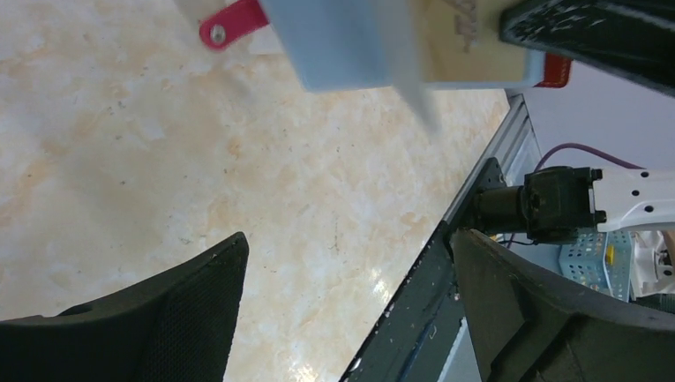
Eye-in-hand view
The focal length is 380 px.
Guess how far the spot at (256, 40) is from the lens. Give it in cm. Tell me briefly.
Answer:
Roughly 29.4 cm.
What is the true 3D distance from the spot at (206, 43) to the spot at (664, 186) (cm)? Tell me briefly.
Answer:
Somewhere around 43.8 cm.
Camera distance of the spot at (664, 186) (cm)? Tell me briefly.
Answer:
36.1 cm or so.
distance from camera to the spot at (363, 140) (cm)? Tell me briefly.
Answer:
Depth: 37.3 cm.
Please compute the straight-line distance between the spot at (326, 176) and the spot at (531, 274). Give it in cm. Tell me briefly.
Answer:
Close to 24.5 cm.
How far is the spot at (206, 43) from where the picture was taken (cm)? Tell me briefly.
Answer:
About 26.0 cm.
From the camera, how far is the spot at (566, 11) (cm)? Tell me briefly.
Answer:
It's 14.5 cm away.
